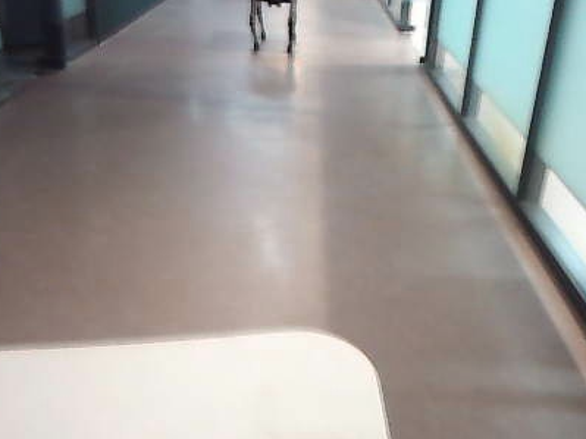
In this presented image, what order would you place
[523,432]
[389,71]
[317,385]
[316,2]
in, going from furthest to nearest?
[316,2]
[389,71]
[523,432]
[317,385]

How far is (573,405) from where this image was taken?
1.548 m

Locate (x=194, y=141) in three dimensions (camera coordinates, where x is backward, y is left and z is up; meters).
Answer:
(-3.171, 0.458, 0.364)

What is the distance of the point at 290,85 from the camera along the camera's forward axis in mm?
4158

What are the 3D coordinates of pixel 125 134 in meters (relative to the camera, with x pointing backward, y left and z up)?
(-3.242, 0.790, 0.403)

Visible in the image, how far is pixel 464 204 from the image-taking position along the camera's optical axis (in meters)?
2.632

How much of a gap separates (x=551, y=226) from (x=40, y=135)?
2.280 m

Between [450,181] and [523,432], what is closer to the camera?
[523,432]

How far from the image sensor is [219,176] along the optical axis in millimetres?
2800

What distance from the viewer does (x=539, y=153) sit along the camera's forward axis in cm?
241.8

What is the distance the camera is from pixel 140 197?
2582 millimetres

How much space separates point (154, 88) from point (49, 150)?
3.635ft

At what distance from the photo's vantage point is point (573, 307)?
6.387ft

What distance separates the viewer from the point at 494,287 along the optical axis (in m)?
2.057

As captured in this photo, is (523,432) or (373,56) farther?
(373,56)

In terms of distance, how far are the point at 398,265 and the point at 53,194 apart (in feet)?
4.332

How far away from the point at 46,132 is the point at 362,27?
11.419 ft

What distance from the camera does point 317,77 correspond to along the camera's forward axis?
437.9 cm

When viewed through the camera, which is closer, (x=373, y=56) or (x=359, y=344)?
(x=359, y=344)

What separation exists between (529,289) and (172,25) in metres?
4.323

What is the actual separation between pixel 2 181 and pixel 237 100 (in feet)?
4.975

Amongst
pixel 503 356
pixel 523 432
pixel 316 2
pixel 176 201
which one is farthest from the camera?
pixel 316 2

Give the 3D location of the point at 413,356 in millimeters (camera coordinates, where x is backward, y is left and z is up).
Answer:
(-1711, -312, -355)
